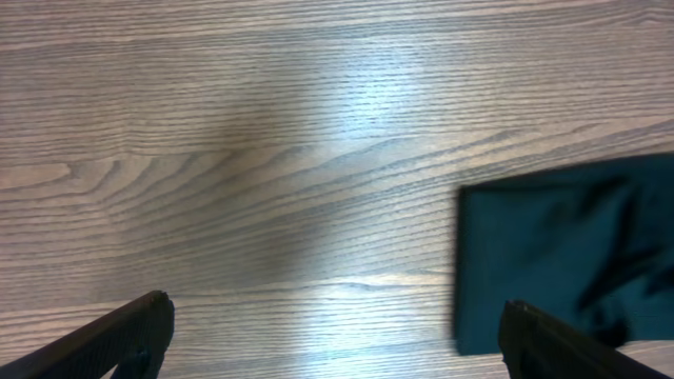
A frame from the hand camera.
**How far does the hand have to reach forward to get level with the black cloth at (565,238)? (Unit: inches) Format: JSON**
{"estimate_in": 7.3}

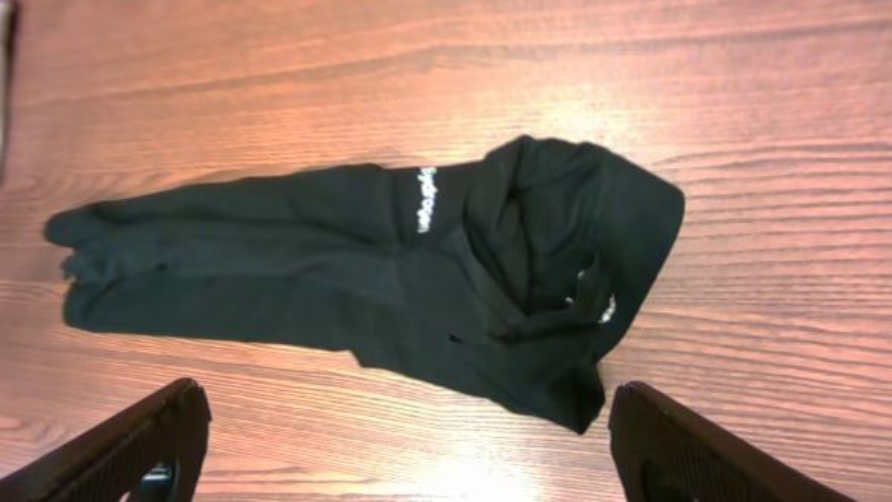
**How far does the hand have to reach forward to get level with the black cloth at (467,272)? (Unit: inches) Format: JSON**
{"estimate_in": 8.9}

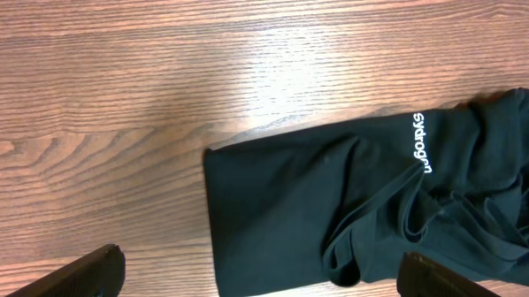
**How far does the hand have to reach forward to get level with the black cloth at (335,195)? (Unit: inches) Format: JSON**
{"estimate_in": 7.0}

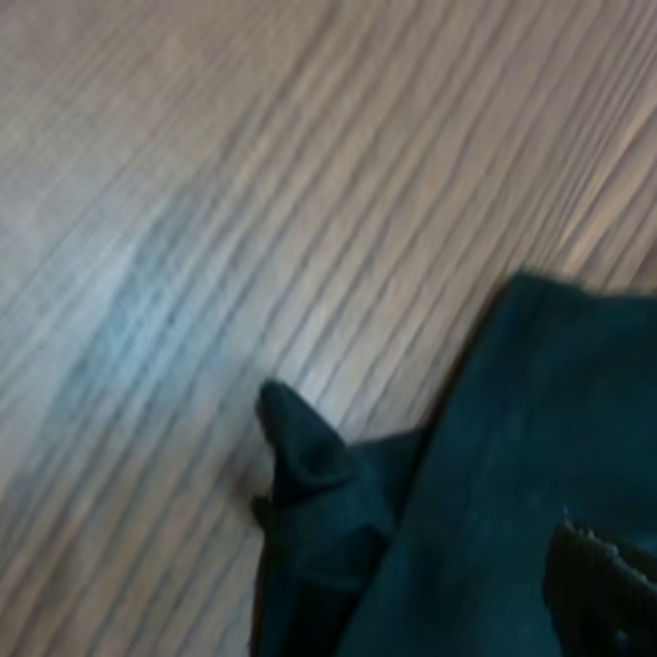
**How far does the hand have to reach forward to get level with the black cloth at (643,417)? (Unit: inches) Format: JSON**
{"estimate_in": 3.9}

